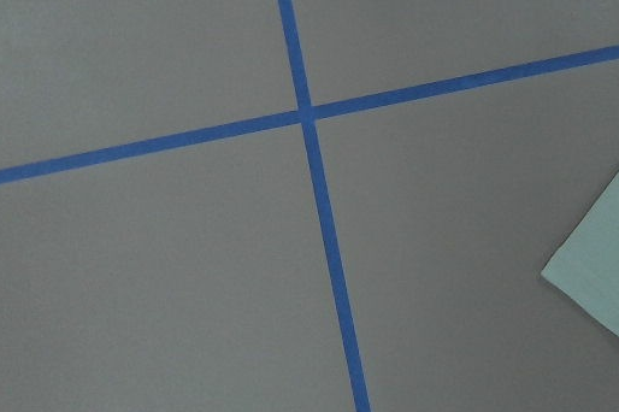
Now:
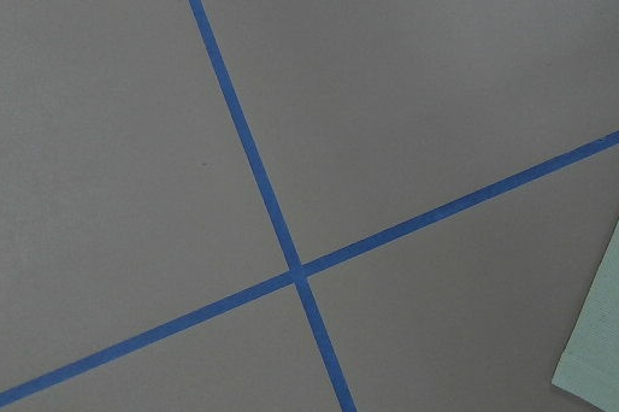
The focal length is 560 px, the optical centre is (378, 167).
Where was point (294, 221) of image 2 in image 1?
[311, 58]
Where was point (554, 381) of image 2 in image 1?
[544, 272]
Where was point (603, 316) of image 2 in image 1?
[610, 220]
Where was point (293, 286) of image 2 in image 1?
[299, 126]
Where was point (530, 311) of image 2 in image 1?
[537, 200]
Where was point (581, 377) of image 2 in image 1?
[571, 274]
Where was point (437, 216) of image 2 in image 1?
[465, 84]
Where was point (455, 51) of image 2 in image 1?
out of view
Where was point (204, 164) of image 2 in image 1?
out of view
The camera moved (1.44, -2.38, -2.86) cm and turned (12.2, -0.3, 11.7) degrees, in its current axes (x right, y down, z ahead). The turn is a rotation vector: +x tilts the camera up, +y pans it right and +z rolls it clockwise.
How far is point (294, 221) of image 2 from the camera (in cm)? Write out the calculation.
Same point in image 1: (311, 58)
Lens distortion: small
With the camera's turn undone = (311, 58) rotated by (-12.2, 0.3, -11.7) degrees = (307, 193)
Parallax in y = 193 - 221 = -28 px
Pixels from centre = 193 - 167 = 26 px
Depth = (focal length × move down - pixels from centre × move ahead) / parallax = (560 × (-2.38) - 26 × (-2.86)) / (-28) = (-1332.8 - (-74.36)) / (-28) = -1258.44 / (-28) = 44.9 cm
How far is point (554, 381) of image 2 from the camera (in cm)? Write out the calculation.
Same point in image 1: (544, 272)
Lens distortion: small
With the camera's turn undone = (544, 272) rotated by (-12.2, 0.3, -11.7) degrees = (589, 362)
Parallax in x = 589 - 554 = 35 px
Pixels from centre = 589 - 378 = 211 px
Depth = (focal length × move right - pixels from centre × move ahead) / parallax = (560 × 1.44 - 211 × (-2.86)) / 35 = (806.4 - (-603.46)) / 35 = 1409.86 / 35 = 40.3 cm
